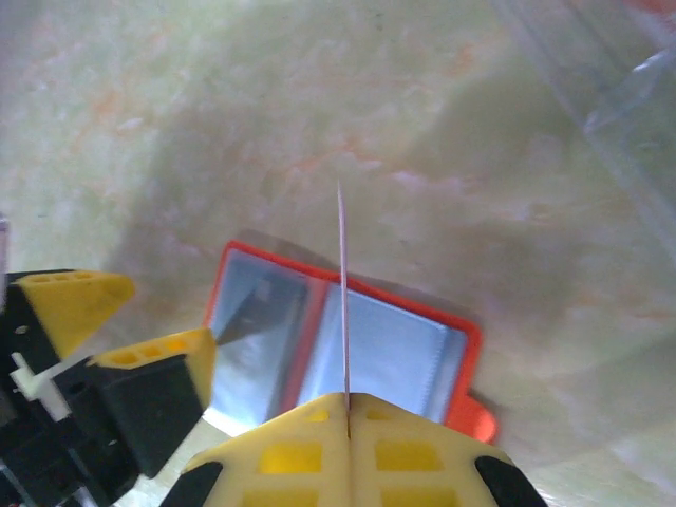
Say how much deeper pixel (266, 184) sits than pixel (336, 389). (Unit: centimeters) Use a full sentence. -> The extra depth of pixel (266, 184) over pixel (336, 389) is 4.2 cm.
Tell me the distance from the camera to pixel (26, 336). (Unit: centimeters) Use a full sentence. -> The depth of pixel (26, 336) is 24.1 cm.
I'd like the distance from the camera to pixel (167, 17). (Unit: centimeters) Use a full sentence. -> Pixel (167, 17) lies at roughly 30.1 cm from the camera.
camera-to-pixel (22, 227) minus camera-to-pixel (447, 270) (centimeters)? Use a full sentence. -> Compared with pixel (447, 270), pixel (22, 227) is farther from the lens by 20.9 cm.
The open card holder at pixel (396, 354) and pixel (370, 266): distance (centimeters)? Use a full sentence. -> In the real scene, the open card holder at pixel (396, 354) and pixel (370, 266) are separated by 4.4 cm, point to point.
What's the range from the camera to the open card holder at pixel (396, 354) (centimeters)? Use a full sentence. -> The camera is separated from the open card holder at pixel (396, 354) by 18.5 cm.
